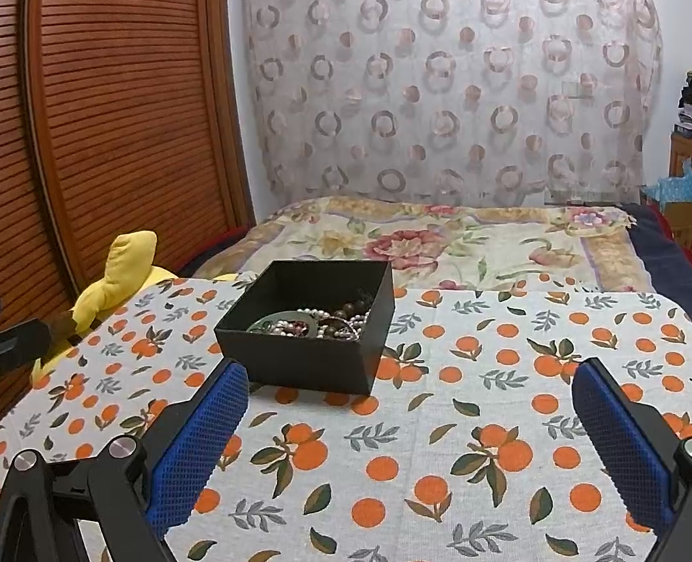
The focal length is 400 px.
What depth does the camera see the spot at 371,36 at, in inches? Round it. around 73 inches
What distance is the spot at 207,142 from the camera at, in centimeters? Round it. around 130 centimeters
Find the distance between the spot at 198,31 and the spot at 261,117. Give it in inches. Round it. around 45 inches
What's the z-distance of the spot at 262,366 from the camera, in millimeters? around 326 millimeters
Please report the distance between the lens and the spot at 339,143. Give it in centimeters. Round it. around 219 centimeters
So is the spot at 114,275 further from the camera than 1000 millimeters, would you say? no
